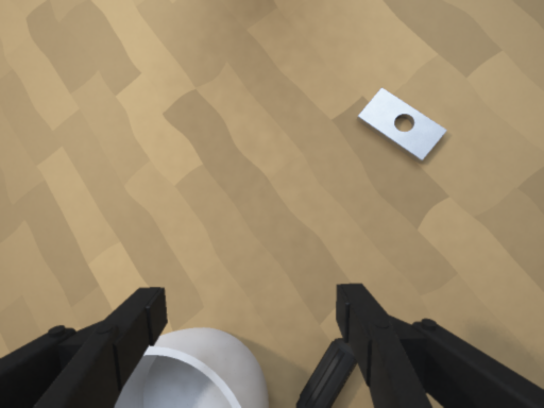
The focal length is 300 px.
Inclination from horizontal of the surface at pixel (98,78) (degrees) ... 0 degrees
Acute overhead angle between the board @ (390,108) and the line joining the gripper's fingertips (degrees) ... 42 degrees
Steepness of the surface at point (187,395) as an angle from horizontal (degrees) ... 0 degrees
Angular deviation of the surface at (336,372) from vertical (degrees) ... 84 degrees
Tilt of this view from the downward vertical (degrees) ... 13 degrees
